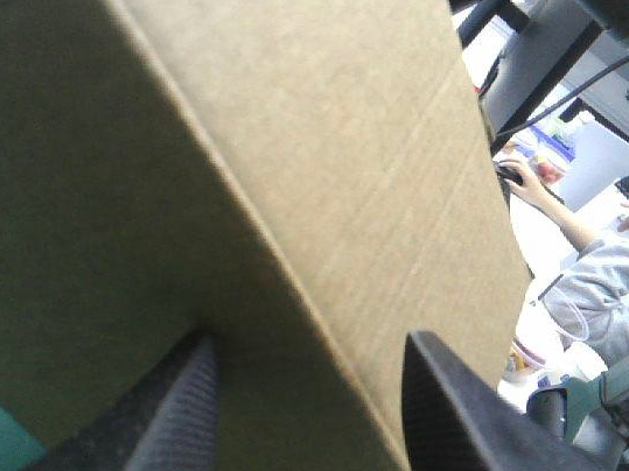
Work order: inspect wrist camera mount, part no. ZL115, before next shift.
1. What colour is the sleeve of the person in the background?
Light grey
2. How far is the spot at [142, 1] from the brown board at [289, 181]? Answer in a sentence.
It's about 4.2 cm.
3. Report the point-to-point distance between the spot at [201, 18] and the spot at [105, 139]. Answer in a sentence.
They're about 2.7 cm apart.
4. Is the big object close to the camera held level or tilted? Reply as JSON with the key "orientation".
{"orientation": "tilted"}
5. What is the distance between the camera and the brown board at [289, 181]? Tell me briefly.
About 11.4 cm from the camera.
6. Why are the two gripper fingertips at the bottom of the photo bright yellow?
The gripper fingertips at the bottom aren't bright yellow; they are dark, close to black.
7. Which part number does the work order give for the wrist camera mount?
The work order gives part number ZL115 for the wrist camera mount.
